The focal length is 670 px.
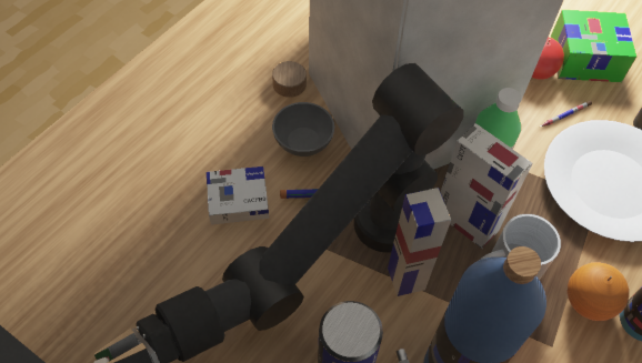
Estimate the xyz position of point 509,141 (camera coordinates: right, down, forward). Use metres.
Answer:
(0.250, -0.053, 0.891)

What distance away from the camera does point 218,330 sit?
77.1 centimetres

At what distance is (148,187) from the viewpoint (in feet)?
3.267

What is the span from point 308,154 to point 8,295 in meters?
0.449

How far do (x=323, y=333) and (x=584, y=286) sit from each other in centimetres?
35.1

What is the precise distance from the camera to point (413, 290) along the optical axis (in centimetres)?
90.2

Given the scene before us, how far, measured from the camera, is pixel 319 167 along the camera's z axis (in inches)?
40.20

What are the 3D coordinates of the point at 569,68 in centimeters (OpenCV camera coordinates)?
(40.9, -18.6, 110.5)

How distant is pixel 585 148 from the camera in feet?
3.418

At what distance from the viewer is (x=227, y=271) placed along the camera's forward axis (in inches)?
32.28

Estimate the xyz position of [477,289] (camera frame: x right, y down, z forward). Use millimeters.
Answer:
(150, 103, 637)

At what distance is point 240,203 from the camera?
95.1cm

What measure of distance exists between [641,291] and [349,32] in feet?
1.642

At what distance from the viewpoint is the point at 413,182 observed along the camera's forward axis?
806mm

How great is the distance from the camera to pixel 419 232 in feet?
2.482
